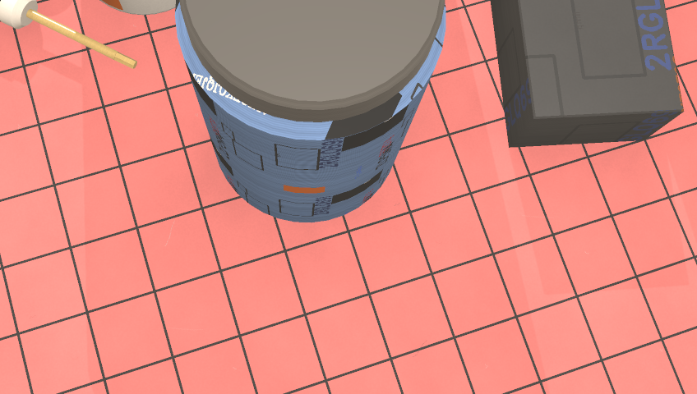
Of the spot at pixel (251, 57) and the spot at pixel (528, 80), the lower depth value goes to the spot at pixel (251, 57).
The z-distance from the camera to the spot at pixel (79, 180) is 0.380 m.
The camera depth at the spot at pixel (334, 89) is 0.237 m.
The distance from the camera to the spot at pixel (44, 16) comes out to 0.386 m.
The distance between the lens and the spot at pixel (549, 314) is 0.379 m.
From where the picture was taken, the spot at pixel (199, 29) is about 0.238 m away.
